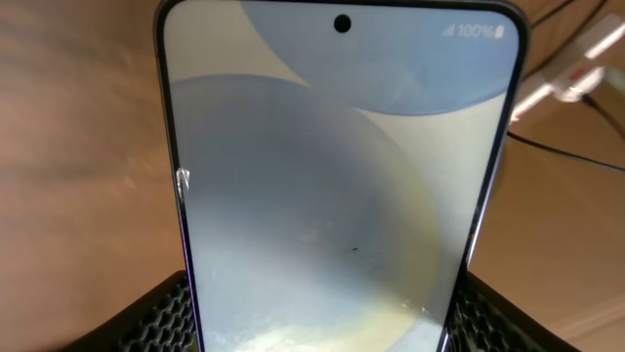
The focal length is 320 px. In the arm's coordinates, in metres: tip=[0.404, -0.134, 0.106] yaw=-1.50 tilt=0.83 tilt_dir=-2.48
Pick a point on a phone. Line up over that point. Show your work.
Phone: at (339, 99)
Where the gripper would land: (310, 289)
Error right in the image ≈ 0.022 m
Error up in the image ≈ 0.046 m
Image right, in the arm's axes = (cos(yaw), sin(yaw)) = (cos(-1.50), sin(-1.50)) = (0.071, -0.997)
Image up, in the arm's axes = (-sin(yaw), cos(yaw)) = (0.997, 0.071)
Move = error right · image right + error up · image up = 0.022 · (0.071, -0.997) + 0.046 · (0.997, 0.071) = (0.047, -0.019) m
Goal = tip + move = (0.404, -0.134) + (0.047, -0.019) = (0.451, -0.153) m
Distance to move = √(0.047² + (-0.019)²) = 0.051 m
Lined up before moving (within 0.02 m)? 0.051 ≥ 0.02, so no
